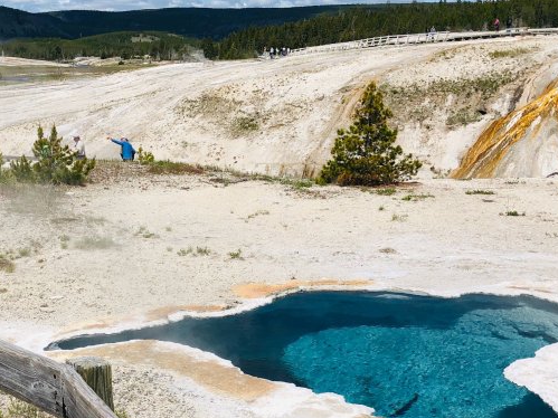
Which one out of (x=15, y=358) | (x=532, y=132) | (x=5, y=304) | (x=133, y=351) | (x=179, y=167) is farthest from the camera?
(x=532, y=132)

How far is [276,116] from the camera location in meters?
37.0

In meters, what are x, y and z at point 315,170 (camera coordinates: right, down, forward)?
(1.44, -1.54, 31.01)

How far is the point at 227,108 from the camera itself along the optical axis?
3926 centimetres

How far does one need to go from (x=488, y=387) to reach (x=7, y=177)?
13.8 meters

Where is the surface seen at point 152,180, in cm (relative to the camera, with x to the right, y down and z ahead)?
(-354, -80, 2117)

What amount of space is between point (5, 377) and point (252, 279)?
30.1ft

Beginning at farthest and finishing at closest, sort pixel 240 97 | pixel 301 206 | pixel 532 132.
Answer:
1. pixel 240 97
2. pixel 532 132
3. pixel 301 206

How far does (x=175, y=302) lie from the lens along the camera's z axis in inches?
434

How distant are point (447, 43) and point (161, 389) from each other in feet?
142

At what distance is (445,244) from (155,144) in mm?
23367

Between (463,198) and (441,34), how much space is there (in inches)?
1515

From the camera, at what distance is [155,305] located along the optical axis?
10.8 metres

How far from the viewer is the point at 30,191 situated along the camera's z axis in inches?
723

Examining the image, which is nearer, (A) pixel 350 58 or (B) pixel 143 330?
(B) pixel 143 330

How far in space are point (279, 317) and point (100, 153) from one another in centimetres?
2492

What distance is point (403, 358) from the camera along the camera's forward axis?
10.0 m

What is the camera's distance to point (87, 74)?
7359 centimetres

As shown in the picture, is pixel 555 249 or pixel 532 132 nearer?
pixel 555 249

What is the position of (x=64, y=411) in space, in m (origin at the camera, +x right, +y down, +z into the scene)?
(-0.90, 0.85, 3.10)

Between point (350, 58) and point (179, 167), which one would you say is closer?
point (179, 167)

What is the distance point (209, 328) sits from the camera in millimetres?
10242

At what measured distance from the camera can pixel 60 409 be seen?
3.10 m
